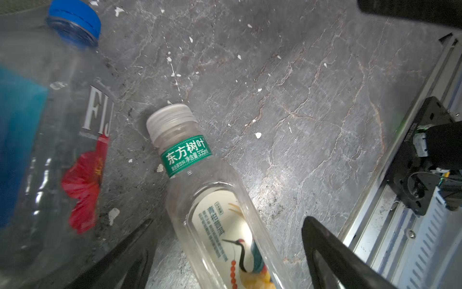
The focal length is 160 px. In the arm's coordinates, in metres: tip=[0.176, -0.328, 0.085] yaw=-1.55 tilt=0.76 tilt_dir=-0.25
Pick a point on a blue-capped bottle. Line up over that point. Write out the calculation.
Blue-capped bottle: pixel (57, 150)
Where the gripper would land: (223, 223)
Error right in the image ≈ -0.099 m
Error up in the image ≈ 0.043 m
Image right, in the arm's axes = (cos(yaw), sin(yaw)) = (cos(-1.55), sin(-1.55)) = (0.021, -1.000)
Image up, in the arm's axes = (-sin(yaw), cos(yaw)) = (1.000, 0.021)
Move = error right × image right + error up × image up = -0.099 × (0.021, -1.000) + 0.043 × (1.000, 0.021) = (0.041, 0.100) m
Goal = tip + move = (0.176, -0.328) + (0.041, 0.100) = (0.217, -0.228) m
Length of the move = √(0.041² + 0.100²) = 0.108 m
Lined up to begin with (within 0.02 m)? 0.108 ≥ 0.02, so no
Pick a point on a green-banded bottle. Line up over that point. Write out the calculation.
Green-banded bottle: pixel (186, 154)
Where the gripper would land: (223, 223)
Error right in the image ≈ -0.027 m
Error up in the image ≈ 0.045 m
Image right, in the arm's axes = (cos(yaw), sin(yaw)) = (cos(-1.55), sin(-1.55)) = (0.021, -1.000)
Image up, in the arm's axes = (-sin(yaw), cos(yaw)) = (1.000, 0.021)
Move = error right × image right + error up × image up = -0.027 × (0.021, -1.000) + 0.045 × (1.000, 0.021) = (0.044, 0.028) m
Goal = tip + move = (0.176, -0.328) + (0.044, 0.028) = (0.220, -0.300) m
Length of the move = √(0.044² + 0.028²) = 0.052 m
Lined up to begin with (within 0.02 m)? 0.052 ≥ 0.02, so no
